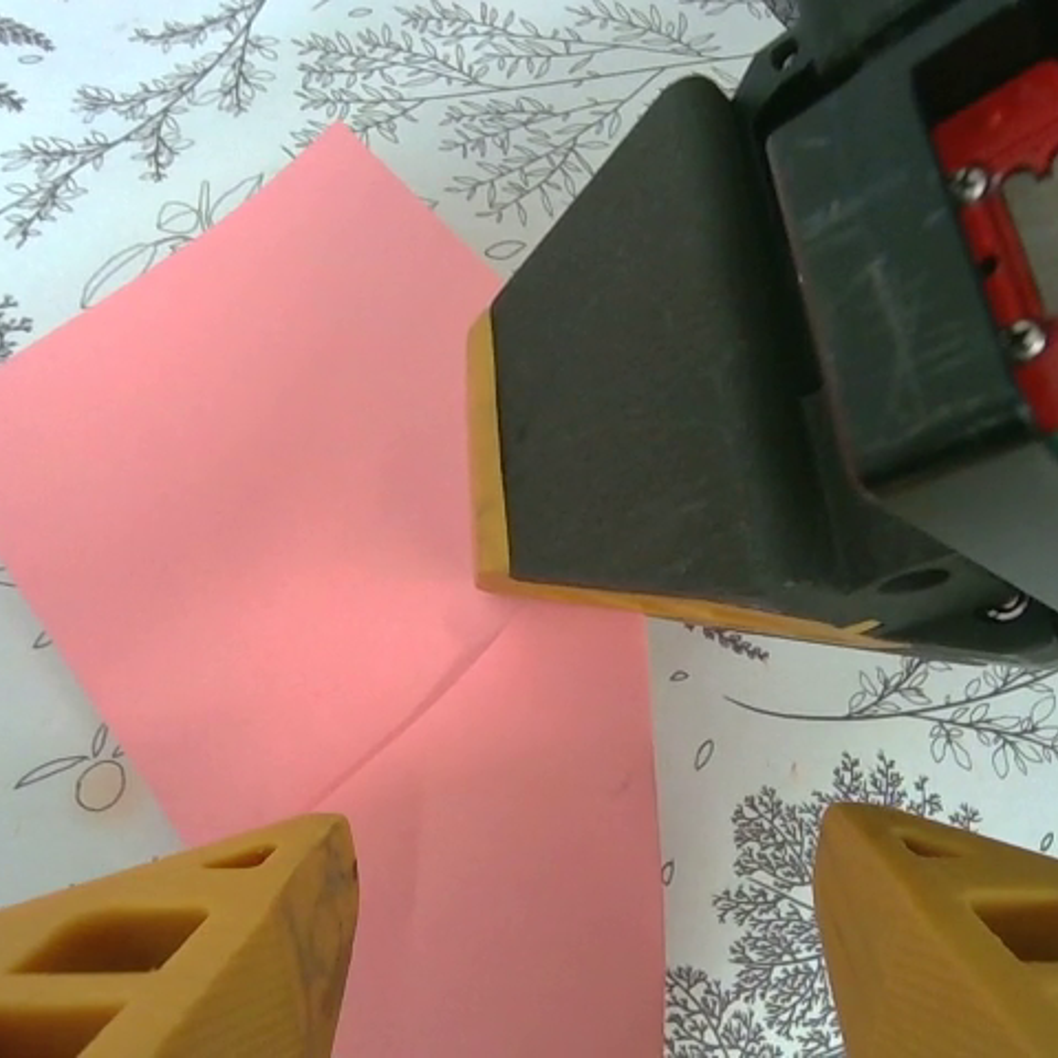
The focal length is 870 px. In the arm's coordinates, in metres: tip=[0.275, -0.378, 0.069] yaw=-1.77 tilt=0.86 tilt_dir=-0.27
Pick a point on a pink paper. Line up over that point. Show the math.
Pink paper: at (505, 849)
Going straight down, the gripper lands at: (558, 874)
Offset right in the image ≈ -0.009 m
Offset up in the image ≈ 0.003 m
Image right, in the arm's axes = (cos(yaw), sin(yaw)) = (cos(-1.77), sin(-1.77)) = (-0.198, -0.980)
Image up, in the arm's axes = (-sin(yaw), cos(yaw)) = (0.980, -0.198)
Move = offset right · image right + offset up · image up = -0.009 · (-0.198, -0.980) + 0.003 · (0.980, -0.198) = (0.005, 0.008) m
Goal = tip + move = (0.275, -0.378) + (0.005, 0.008) = (0.280, -0.370) m
Distance to move = √(0.005² + 0.008²) = 0.009 m
Lined up before the move (within 0.02 m)? 0.009 < 0.02, so yes
